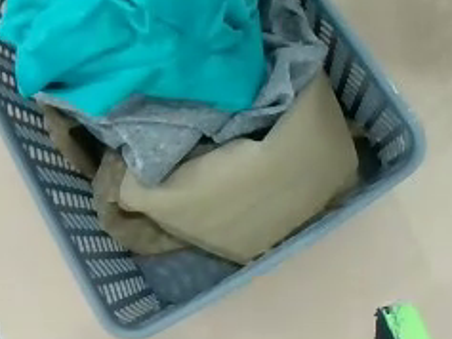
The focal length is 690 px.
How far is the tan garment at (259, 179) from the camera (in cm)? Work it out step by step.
Real size ≈ 13.8 cm
Endpoints: (165, 228), (350, 134)
Size in pixels = √((350 - 165)² + (228 - 134)²) = 208 px
Distance = focal length × real size / size in pixels = 690 × 13.8 / 208 = 45.8 cm
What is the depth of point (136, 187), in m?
0.431
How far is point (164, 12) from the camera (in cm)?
34.8
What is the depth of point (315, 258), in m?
0.497
